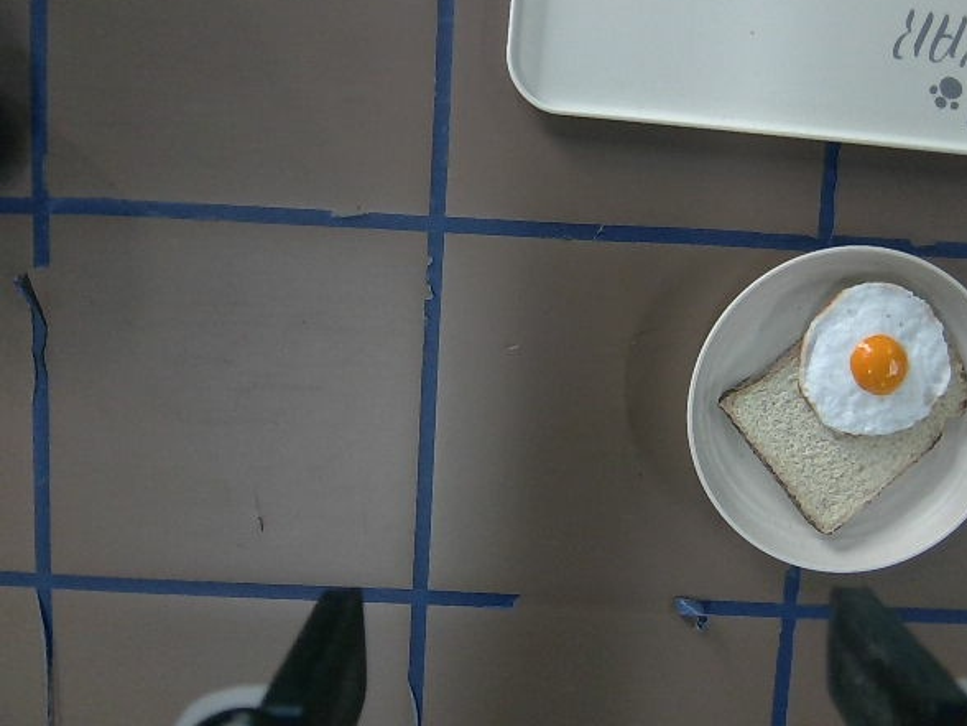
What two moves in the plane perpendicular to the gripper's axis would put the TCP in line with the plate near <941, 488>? Right 24.6 cm, down 7.3 cm.
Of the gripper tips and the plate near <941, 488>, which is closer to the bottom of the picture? The gripper tips.
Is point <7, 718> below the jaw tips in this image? Yes.
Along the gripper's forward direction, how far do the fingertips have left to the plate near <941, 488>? 31.1 cm.
